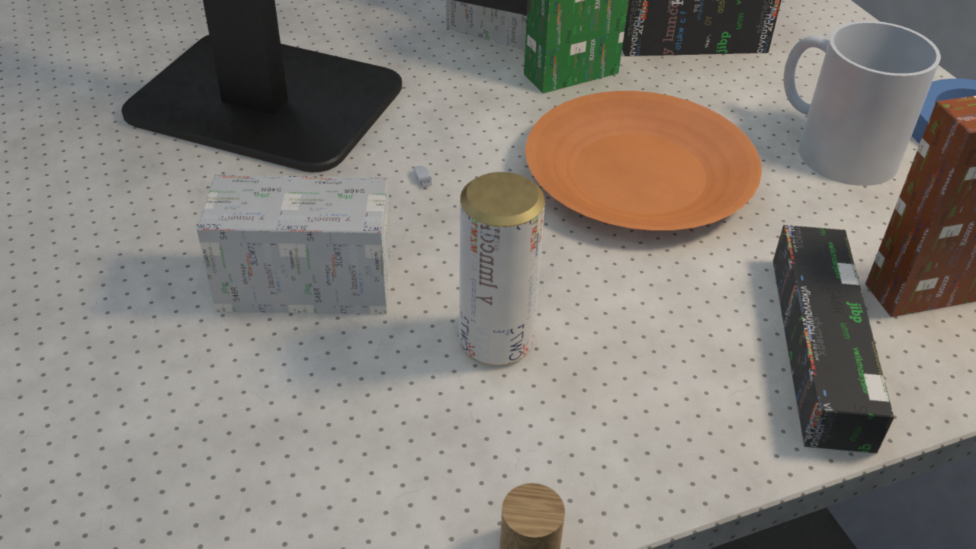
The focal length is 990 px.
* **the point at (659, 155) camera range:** 87.0 centimetres
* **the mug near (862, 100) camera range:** 80.0 centimetres
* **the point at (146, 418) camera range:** 64.8 centimetres
